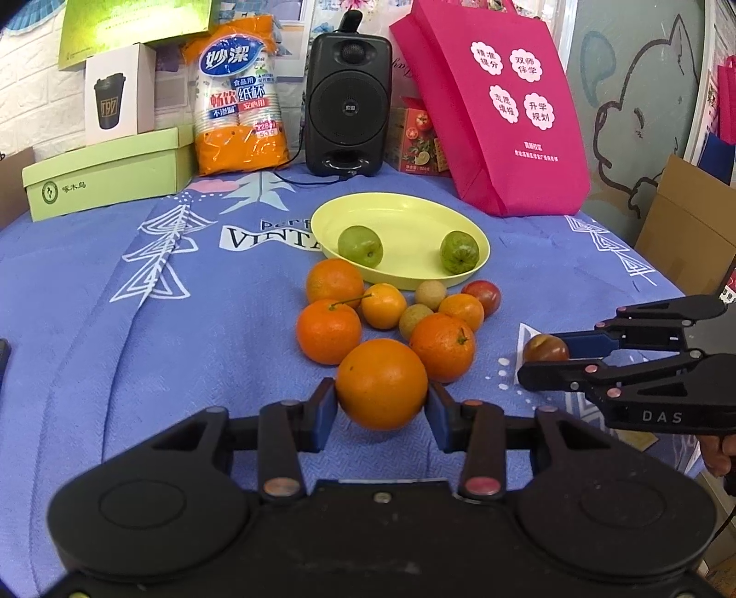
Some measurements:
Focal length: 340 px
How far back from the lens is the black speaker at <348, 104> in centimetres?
Maybe 45.3 centimeters.

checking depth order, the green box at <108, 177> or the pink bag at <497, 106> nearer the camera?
It looks like the green box is nearer.

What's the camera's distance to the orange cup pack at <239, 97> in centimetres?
I'd say 43.8 centimeters.

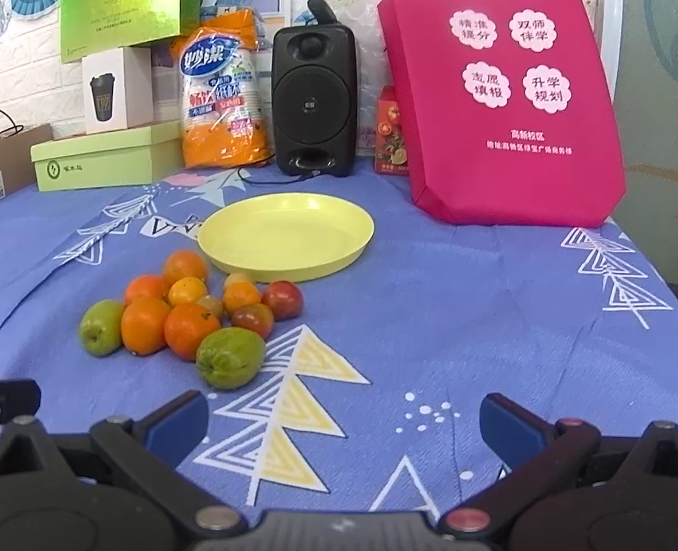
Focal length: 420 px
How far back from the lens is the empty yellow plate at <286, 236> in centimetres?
Maybe 48.7 centimeters.

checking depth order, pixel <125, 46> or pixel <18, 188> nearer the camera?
It looks like pixel <125, 46> is nearer.

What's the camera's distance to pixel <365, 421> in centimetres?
I'd say 24.7 centimeters.

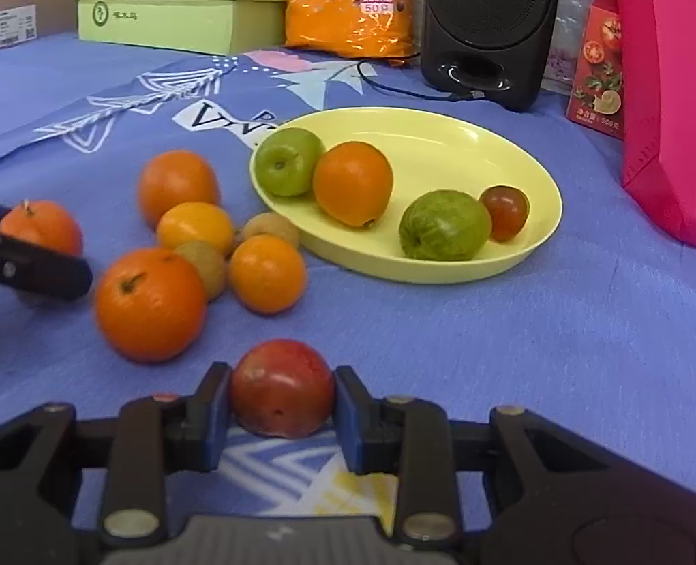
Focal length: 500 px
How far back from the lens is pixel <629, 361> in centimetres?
Maybe 21.2 centimeters.

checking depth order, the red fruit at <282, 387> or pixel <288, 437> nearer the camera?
It looks like the red fruit at <282, 387> is nearer.

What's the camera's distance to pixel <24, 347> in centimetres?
I'd say 17.7 centimeters.

